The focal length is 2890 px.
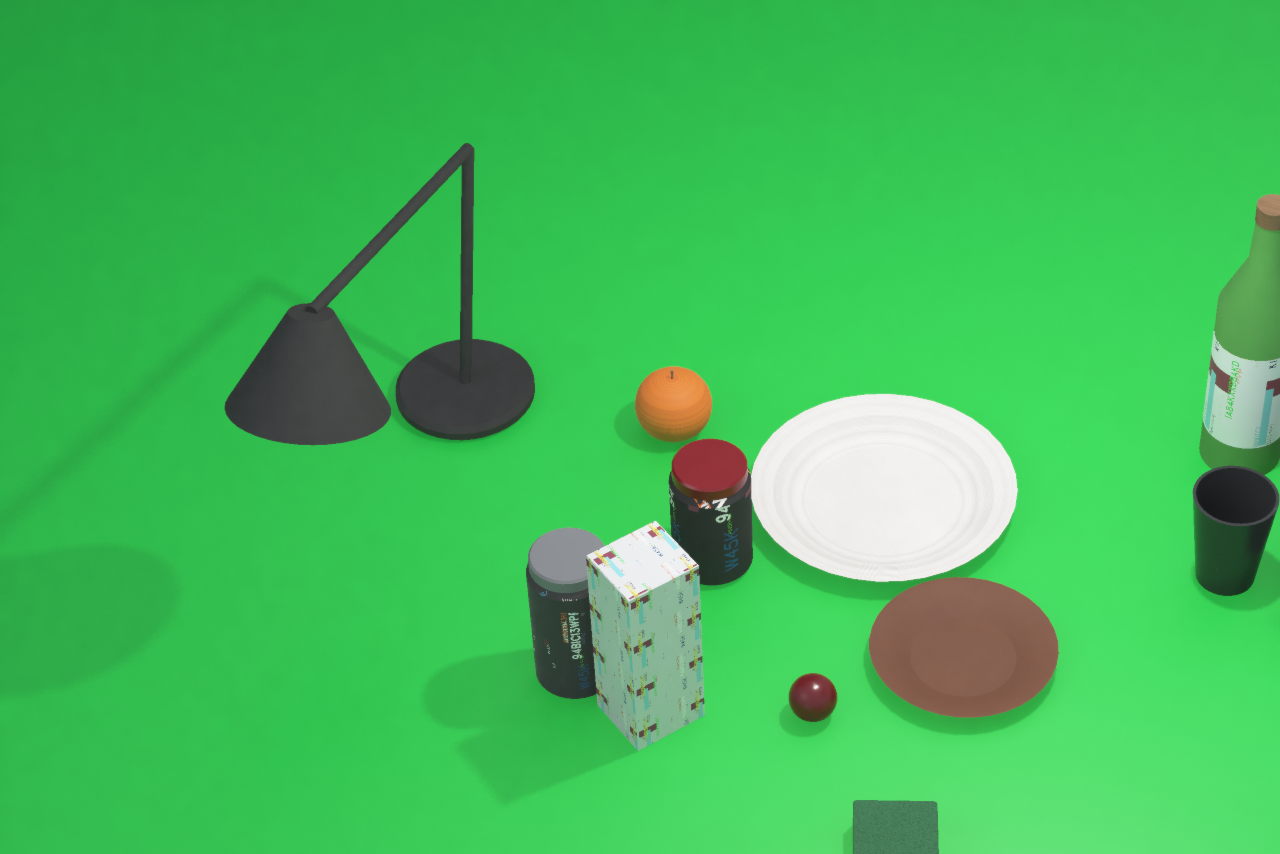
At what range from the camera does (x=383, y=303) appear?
9.698 feet

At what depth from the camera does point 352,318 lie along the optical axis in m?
2.941

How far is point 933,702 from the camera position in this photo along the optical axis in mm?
2520

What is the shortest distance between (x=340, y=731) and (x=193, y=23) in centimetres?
110.2

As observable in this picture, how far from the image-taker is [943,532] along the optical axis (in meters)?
2.682

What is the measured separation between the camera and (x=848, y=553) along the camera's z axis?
2.663 meters

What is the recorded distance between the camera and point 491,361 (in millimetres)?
2858

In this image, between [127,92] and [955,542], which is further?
[127,92]

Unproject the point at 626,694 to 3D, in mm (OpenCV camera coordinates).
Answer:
(-12, 229, 2476)

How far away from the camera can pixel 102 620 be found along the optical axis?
2651mm

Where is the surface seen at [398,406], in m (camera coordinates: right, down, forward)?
(-0.236, -0.020, 2.828)

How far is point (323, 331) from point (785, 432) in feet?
1.733

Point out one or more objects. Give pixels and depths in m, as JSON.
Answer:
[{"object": "plate", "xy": [883, 487], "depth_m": 2.728}]

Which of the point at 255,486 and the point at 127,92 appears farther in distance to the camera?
the point at 127,92

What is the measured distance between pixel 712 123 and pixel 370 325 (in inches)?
18.61

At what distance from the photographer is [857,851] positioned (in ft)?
7.819

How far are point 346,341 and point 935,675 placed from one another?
0.596 meters
